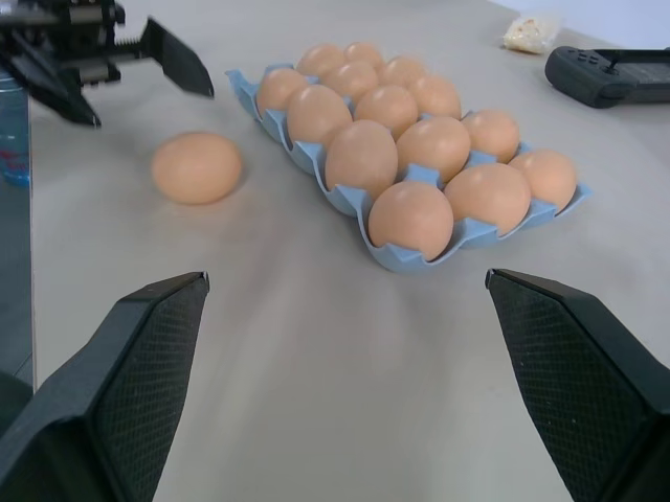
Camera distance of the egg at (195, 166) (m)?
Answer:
~0.233 m
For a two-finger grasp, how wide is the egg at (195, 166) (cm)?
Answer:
~5.1 cm
